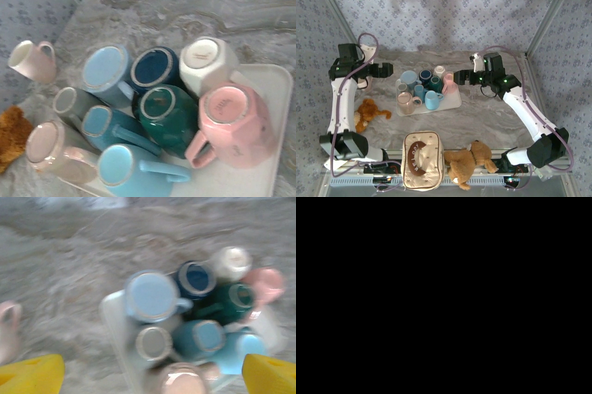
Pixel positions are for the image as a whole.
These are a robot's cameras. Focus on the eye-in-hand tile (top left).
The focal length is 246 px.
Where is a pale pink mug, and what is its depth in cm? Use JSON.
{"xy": [33, 61], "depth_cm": 59.1}
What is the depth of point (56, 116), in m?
0.594
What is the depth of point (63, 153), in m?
0.378
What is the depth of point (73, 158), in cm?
37.4
